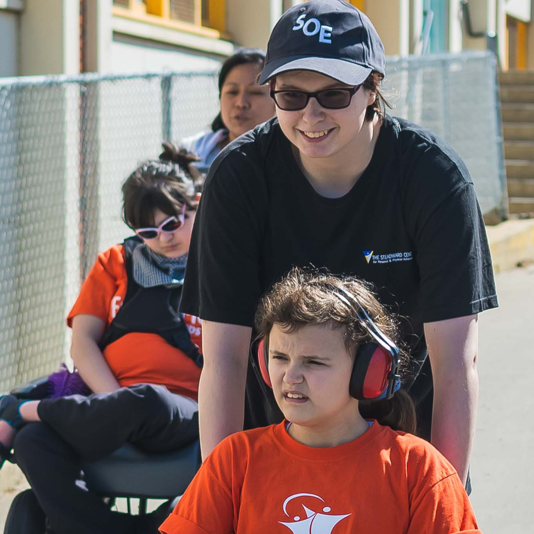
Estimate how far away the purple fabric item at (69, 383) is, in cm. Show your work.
Endpoints: (51, 390), (90, 390)
True span ≈ 14.8 cm
Apparent span = 90 - 51 = 39 px
Focal length ≈ 1840 px
Depth = focal length * true span / apparent span = 1840 * 14.8 / 39 = 698.3 cm
